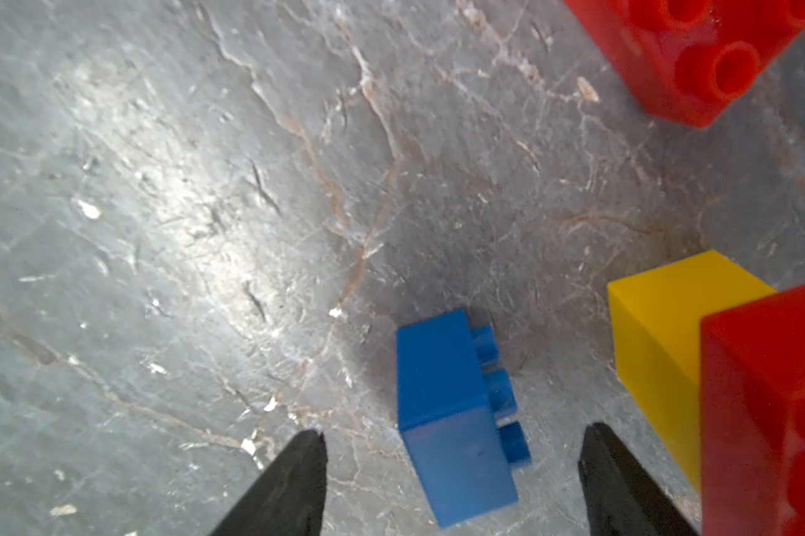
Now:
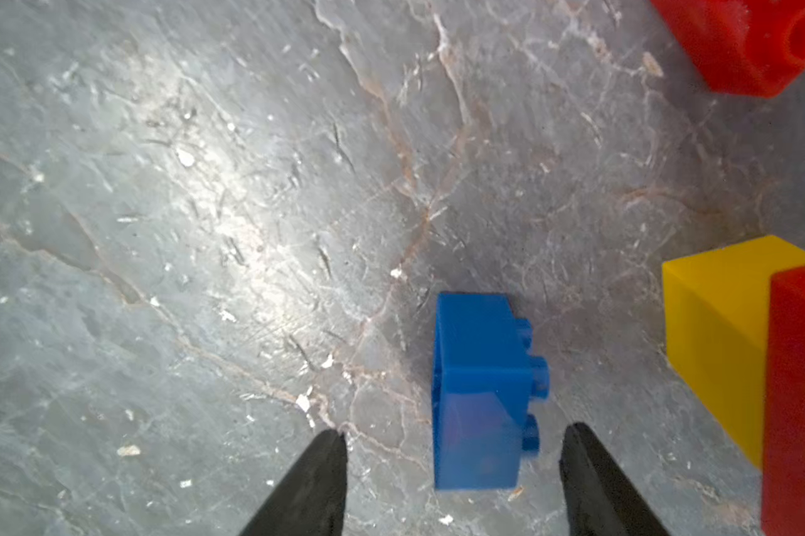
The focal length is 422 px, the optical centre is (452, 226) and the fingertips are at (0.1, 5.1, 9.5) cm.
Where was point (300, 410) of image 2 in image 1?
[246, 454]
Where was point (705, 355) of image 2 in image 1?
[647, 377]
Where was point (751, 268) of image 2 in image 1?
[690, 294]
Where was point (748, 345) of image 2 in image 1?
[684, 377]
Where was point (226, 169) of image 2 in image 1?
[137, 219]
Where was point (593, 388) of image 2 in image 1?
[545, 407]
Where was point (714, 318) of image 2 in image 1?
[654, 345]
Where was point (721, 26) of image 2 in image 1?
[649, 59]
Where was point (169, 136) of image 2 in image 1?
[68, 188]
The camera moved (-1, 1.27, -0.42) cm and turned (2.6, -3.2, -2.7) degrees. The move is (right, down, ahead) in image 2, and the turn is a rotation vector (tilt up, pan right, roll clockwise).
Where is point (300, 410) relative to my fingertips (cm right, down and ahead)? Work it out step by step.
In image 1: (246, 454)
Lens distortion: small
Corrected for the turn = (246, 454) rotated by (-2.6, 3.2, 2.7) degrees = (259, 463)
Shift in y = 463 − 410 = 53 px
Pixels from centre = 463 − 226 = 237 px
Depth = (focal length × move down − pixels from centre × move ahead) / shift = (422 × 1.27 − 237 × (-0.42)) / 53 = (535.94 − (-99.54)) / 53 = 635.48 / 53 = 12.0 cm
Right of the camera ≈ -4.3 cm
Down from the camera ≈ 4.9 cm
Offset = (right, down, depth) − fingertips = (-4.3, 4.9, 12.0) − (0.1, 5.1, 9.5) = (-4.4, -0.2, 2.5) cm
Would the fingertips close on that exact spot? no
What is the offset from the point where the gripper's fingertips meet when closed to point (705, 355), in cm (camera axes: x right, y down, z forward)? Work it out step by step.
In image 1: (647, 377)
Lens distortion: small
Corrected for the turn = (647, 377) rotated by (-2.6, 3.2, 2.7) degrees = (672, 414)
Shift in y = 414 − 355 = 59 px
Pixels from centre = 414 − 226 = 188 px
Depth = (focal length × move down − pixels from centre × move ahead) / shift = (422 × 1.27 − 188 × (-0.42)) / 59 = (535.94 − (-78.96)) / 59 = 614.9 / 59 = 10.4 cm
Right of the camera ≈ 6.3 cm
Down from the camera ≈ 3.0 cm
Offset = (right, down, depth) − fingertips = (6.3, 3.0, 10.4) − (0.1, 5.1, 9.5) = (6.2, -2.1, 0.9) cm
Would the fingertips close on that exact spot? no
